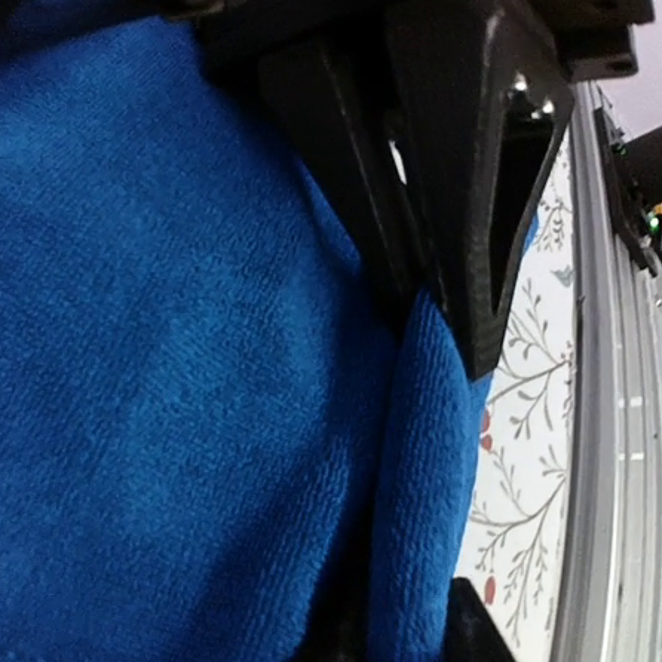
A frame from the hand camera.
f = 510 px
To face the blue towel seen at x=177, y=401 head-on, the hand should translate 3.8 centimetres to the left and 4.5 centimetres up.
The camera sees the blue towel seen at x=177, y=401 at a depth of 7.8 centimetres.
